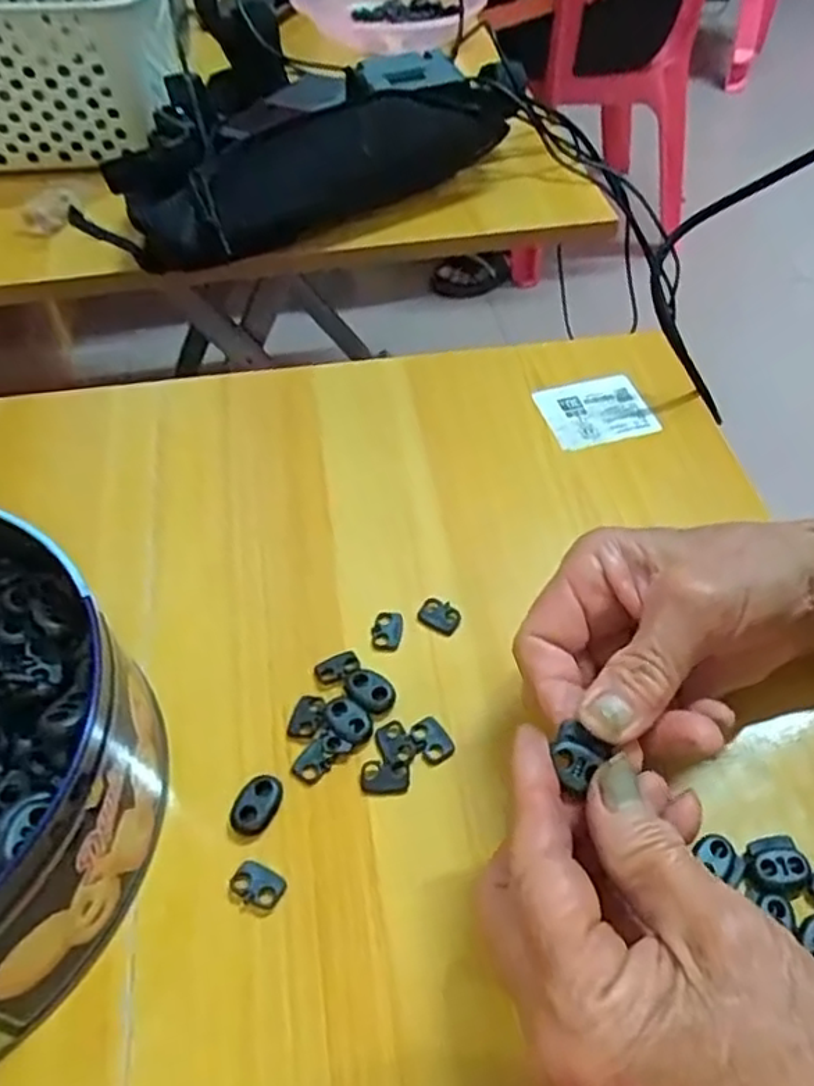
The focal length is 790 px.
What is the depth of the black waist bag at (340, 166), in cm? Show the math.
Edge pixels: (142, 240), (500, 99)
Actual size ≈ 27.0 cm
Apparent size = √((500 - 142)² + (240 - 99)²) = 385 px
Distance = focal length · actual size / apparent size = 790 · 27.0 / 385 = 55.4 cm
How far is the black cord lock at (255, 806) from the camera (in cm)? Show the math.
Edge pixels: (275, 776), (237, 836)
Actual size ≈ 2.6 cm
Apparent size = √((275 - 237)² + (836 - 776)²) = 71 px
Distance = focal length · actual size / apparent size = 790 · 2.6 / 71 = 28.9 cm
